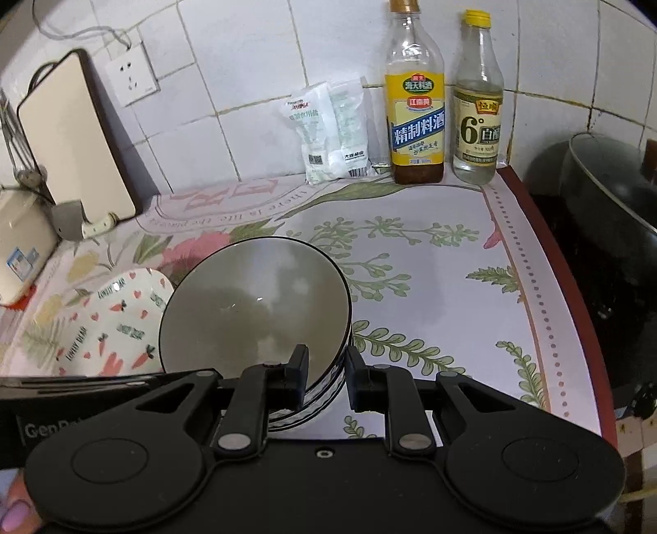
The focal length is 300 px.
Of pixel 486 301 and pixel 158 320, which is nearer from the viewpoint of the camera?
pixel 486 301

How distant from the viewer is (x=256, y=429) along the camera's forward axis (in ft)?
0.203

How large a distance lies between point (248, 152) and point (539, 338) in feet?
1.560

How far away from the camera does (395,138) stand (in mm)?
355

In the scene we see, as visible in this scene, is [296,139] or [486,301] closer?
[486,301]

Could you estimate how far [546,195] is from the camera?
0.420 meters

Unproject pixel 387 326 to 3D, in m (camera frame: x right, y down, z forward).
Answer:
(0.058, 0.038, 0.272)

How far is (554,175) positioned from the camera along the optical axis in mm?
392

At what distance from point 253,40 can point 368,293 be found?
1.202ft

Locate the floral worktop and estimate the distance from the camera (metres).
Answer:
(431, 263), 0.309 metres

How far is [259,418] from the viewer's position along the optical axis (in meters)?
0.066

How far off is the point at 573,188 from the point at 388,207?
0.244 metres

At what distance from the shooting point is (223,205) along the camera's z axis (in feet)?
1.482

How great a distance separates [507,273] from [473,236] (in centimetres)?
6.4

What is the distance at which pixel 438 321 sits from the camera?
26.5cm

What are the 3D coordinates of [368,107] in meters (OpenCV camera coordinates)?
(0.064, -0.250, 0.377)

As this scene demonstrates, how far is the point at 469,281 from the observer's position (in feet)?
0.935

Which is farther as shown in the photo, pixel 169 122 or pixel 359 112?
pixel 169 122

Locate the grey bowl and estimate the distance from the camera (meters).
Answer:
(255, 304), 0.200 meters
